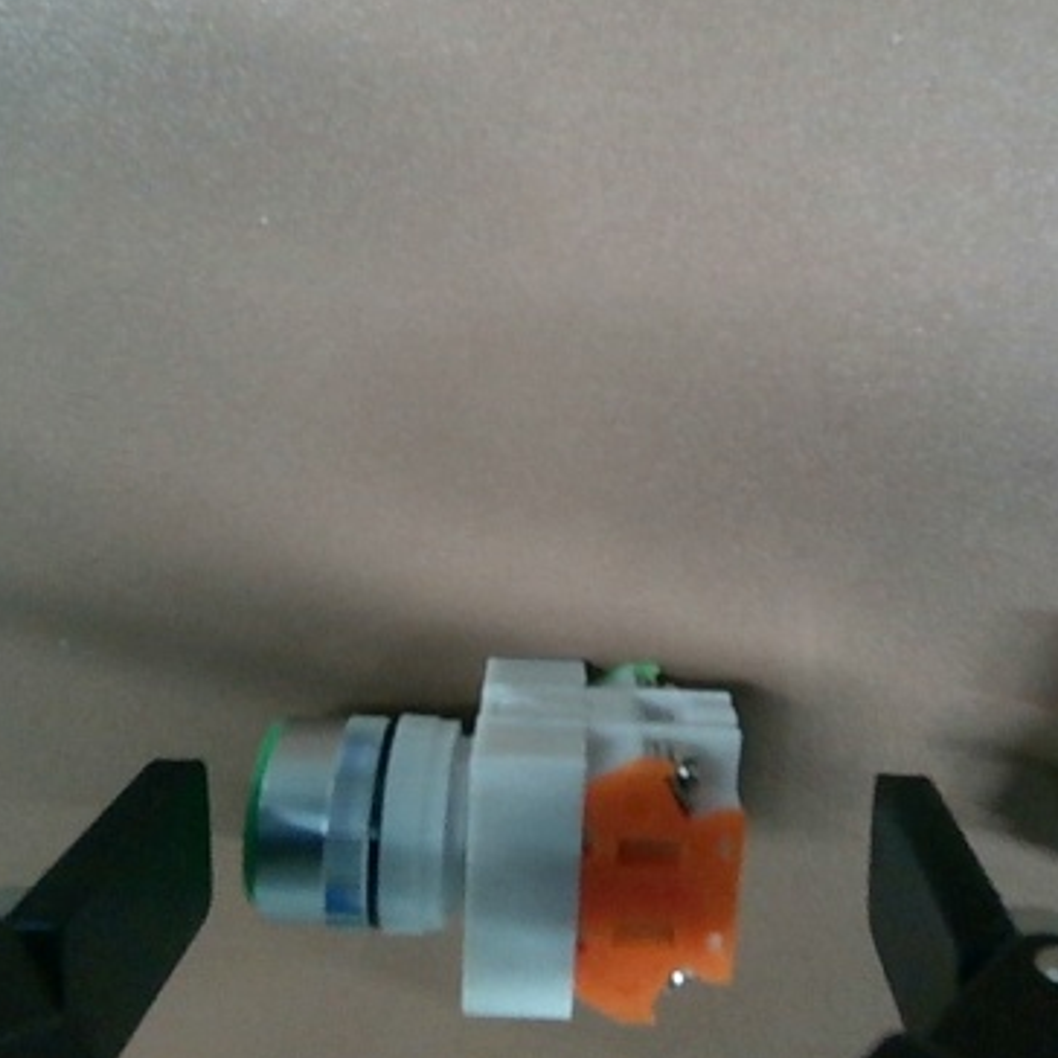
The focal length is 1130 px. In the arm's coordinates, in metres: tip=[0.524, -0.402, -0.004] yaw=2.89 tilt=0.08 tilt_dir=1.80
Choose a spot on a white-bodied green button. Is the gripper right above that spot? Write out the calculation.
White-bodied green button: at (504, 838)
Going straight down, the gripper lands at: (543, 839)
Offset right in the picture ≈ -0.003 m
Offset up in the picture ≈ 0.017 m
Picture right, in the arm's axes = (cos(yaw), sin(yaw)) = (cos(2.89), sin(2.89)) = (-0.969, 0.249)
Picture up, in the arm's axes = (-sin(yaw), cos(yaw)) = (-0.249, -0.969)
Move = offset right × picture right + offset up × picture up = -0.003 × (-0.969, 0.249) + 0.017 × (-0.249, -0.969) = (-0.001, -0.017) m
New position = tip + move = (0.524, -0.402) + (-0.001, -0.017) = (0.523, -0.419) m
Length of the move = √((-0.001)² + (-0.017)²) = 0.017 m
Lined up (within 0.02 m)? 0.017 < 0.02, so yes
